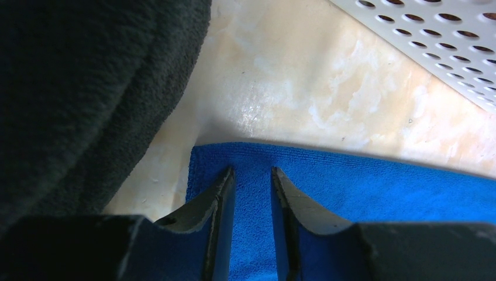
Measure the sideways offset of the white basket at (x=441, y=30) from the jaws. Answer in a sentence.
The horizontal offset in the image from the tool tip to the white basket is 0.08 m to the right.
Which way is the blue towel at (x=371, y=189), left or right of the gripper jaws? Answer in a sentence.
In the photo, the blue towel is found to the right of the gripper.
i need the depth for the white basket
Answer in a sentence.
The distance from the camera to the white basket is 0.11 m.
